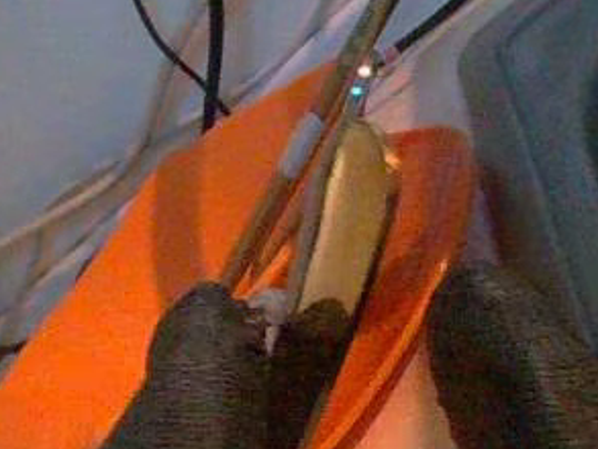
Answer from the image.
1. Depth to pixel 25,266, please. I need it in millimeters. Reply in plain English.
The range from the camera to pixel 25,266 is 531mm.
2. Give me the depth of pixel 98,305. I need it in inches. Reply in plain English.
Relative to the camera, pixel 98,305 sits at a depth of 14in.
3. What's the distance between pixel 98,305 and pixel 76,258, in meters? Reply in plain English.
Measured point to point, pixel 98,305 and pixel 76,258 are 0.17m apart.
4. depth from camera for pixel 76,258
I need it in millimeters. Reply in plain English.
From the lens, pixel 76,258 is about 512mm away.
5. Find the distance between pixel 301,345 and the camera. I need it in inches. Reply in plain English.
The range from the camera to pixel 301,345 is 4in.
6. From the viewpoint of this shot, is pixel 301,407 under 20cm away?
yes
